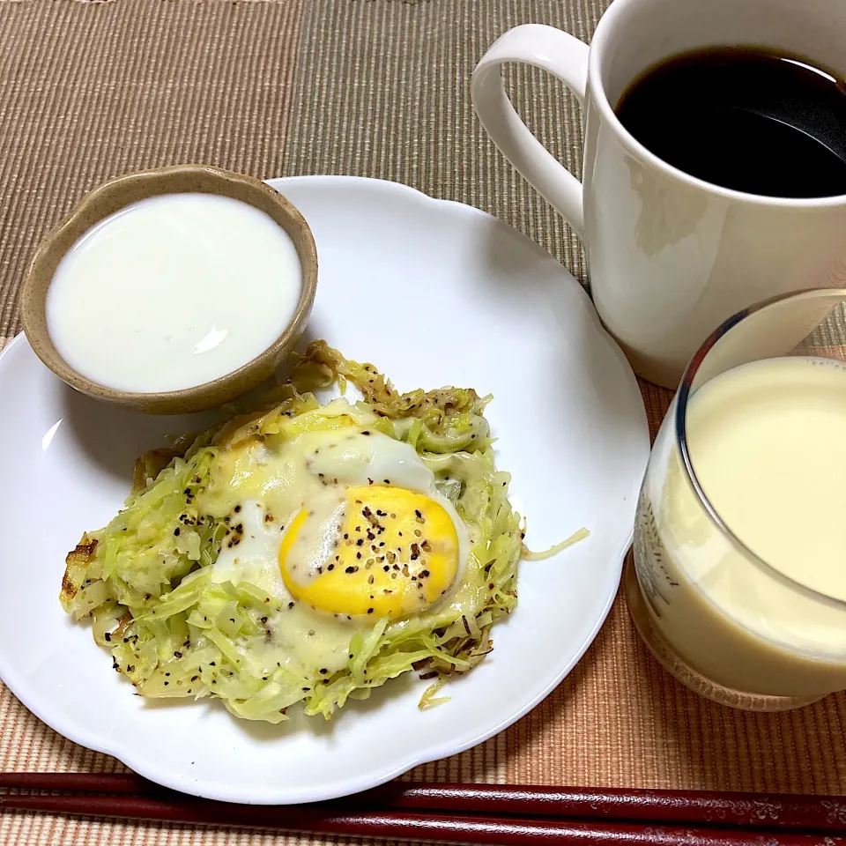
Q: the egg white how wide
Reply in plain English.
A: The egg white has a width of 7.9 centimeters.
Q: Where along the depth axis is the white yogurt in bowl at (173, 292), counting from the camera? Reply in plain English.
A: The estimated depth of the white yogurt in bowl at (173, 292) from the camera is 39.3 centimeters.
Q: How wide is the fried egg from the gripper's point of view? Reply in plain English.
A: The breadth of the fried egg is about 7.8 centimeters.
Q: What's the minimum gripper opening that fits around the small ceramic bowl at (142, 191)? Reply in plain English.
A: In reality, the small ceramic bowl at (142, 191) is 9.5 centimeters wide.
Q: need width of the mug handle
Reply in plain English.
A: In reality, the mug handle is 3.2 centimeters wide.
